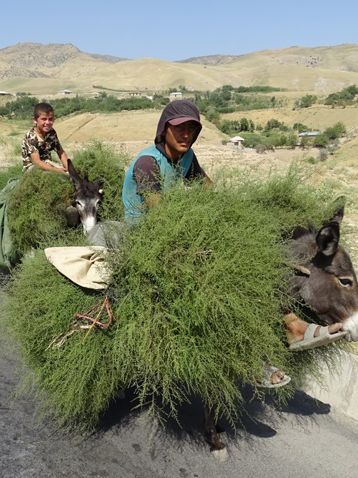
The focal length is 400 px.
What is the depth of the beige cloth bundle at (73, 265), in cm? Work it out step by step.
Edges: (44, 253), (107, 253)
True span ≈ 37.4 cm
Apparent span = 107 − 44 = 63 px
Distance from the camera = focal length × true span ÷ apparent span = 400 × 37.4 ÷ 63 = 237.5 cm
